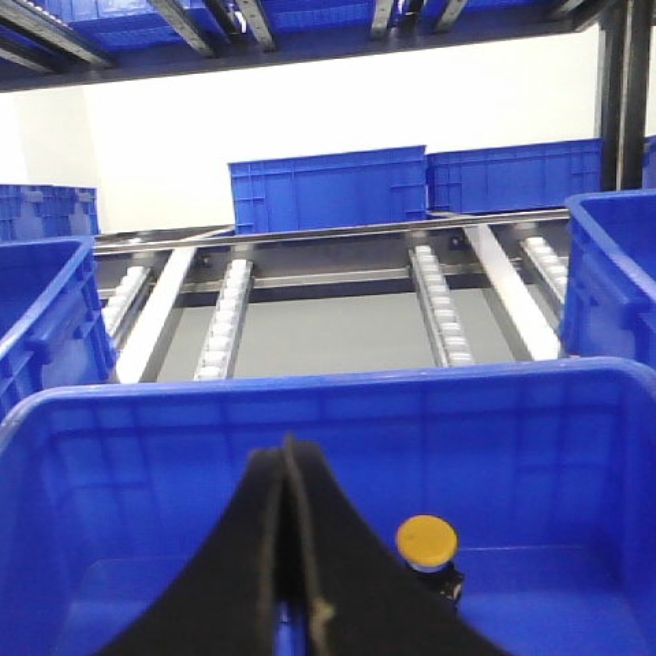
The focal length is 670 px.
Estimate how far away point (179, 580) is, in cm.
7.6
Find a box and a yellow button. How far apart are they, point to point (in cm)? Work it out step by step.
Box: at (317, 384), depth ≈ 46.2 cm
Yellow button: at (428, 540), depth ≈ 43.6 cm
Difference in the image plane ≈ 11.9 cm
Depth difference = 46.2 - 43.6 = 2.6 cm
Straight-line distance = √(difference in the image plane² + depth difference²) = √(11.9² + 2.6²) = 12.2 cm
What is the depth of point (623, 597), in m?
0.467
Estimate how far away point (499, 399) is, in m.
0.457
